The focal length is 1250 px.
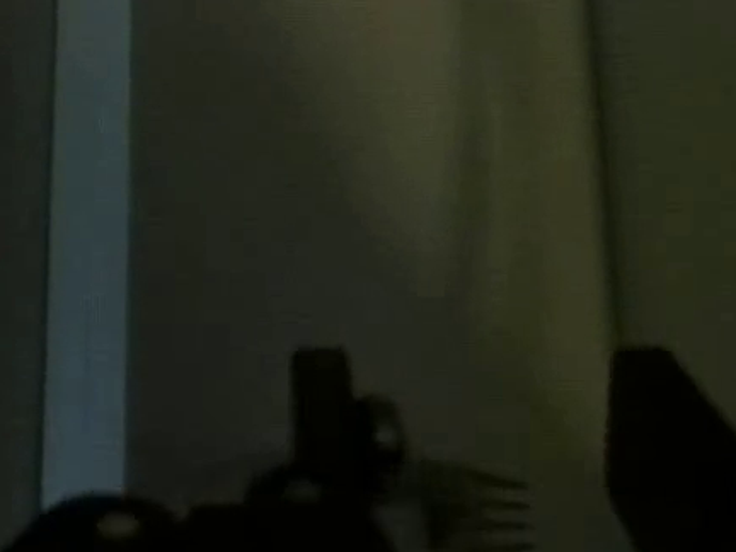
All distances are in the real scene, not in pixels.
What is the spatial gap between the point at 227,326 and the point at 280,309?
20mm

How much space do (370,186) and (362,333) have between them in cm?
3.3

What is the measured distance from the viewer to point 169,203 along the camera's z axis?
0.598 feet

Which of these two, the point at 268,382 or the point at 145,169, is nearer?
the point at 145,169

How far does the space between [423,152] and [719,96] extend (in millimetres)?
272

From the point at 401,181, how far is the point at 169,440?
0.126 meters

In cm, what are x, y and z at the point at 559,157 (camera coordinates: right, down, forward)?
(6.9, -4.3, 46.4)

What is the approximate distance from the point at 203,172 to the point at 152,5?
0.088ft

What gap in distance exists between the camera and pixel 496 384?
0.351m

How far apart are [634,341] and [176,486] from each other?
1.262 ft

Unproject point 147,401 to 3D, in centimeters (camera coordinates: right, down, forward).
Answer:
(-3.0, 1.7, 16.9)

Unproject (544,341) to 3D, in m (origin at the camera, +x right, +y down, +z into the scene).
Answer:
(0.057, 0.021, 0.415)

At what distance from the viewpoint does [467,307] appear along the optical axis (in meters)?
0.331

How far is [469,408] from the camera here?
32.6 centimetres

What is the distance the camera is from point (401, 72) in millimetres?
294

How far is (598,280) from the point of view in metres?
0.513

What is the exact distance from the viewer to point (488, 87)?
14.60 inches

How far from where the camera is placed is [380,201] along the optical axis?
27.2cm

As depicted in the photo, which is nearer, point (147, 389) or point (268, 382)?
point (147, 389)

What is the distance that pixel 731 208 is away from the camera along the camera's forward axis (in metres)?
0.526
